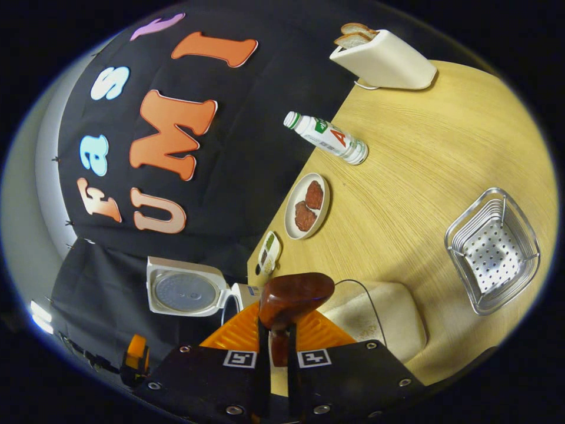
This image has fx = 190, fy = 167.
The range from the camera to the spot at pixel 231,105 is 21.5 inches.
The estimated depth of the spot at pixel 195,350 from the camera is 2.3 inches.
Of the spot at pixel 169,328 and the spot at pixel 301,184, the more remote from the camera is the spot at pixel 169,328.
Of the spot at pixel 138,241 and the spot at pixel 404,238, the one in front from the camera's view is the spot at pixel 404,238.
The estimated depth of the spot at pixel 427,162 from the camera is 9.2 inches.
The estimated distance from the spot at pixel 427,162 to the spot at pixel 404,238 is 5.8 inches.
